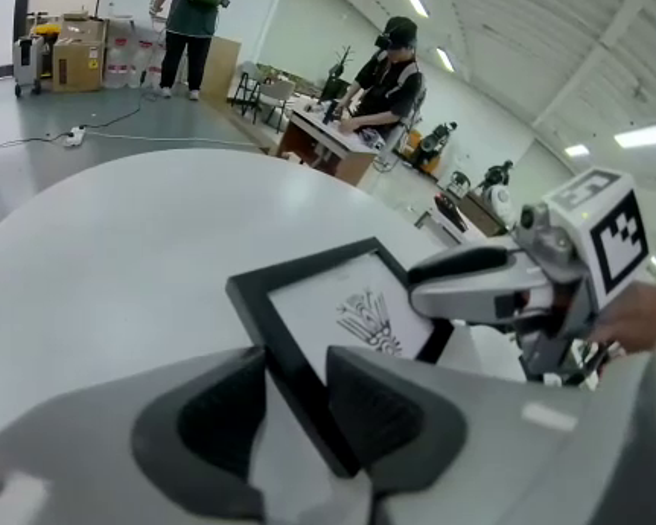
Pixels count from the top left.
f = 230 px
please estimate depth for the point at [215, 145]
Answer in a sentence. -> It's about 1473 mm away.
What depth would a depth sensor at the camera report for the point at [89, 264]? Answer in a sentence. -> It's roughly 85 mm from the lens.
What depth would a depth sensor at the camera report for the point at [264, 247]? Tell me briefly. -> About 165 mm from the camera.
Are the camera and the point at [455, 215] more than 500 mm apart? -> yep
Would you say the point at [159, 233] is behind the point at [239, 87], depth-wise, from the camera's view? -> nope
Range to the point at [133, 178]? Tell me briefly. -> About 133 mm from the camera.
Next, the distance between the point at [133, 178] and the point at [159, 233]. Tell me briefly. -> Looks like 64 mm.
Distance of the point at [455, 215] relative to the point at [89, 264]? Tell me briefly. -> Close to 1327 mm.
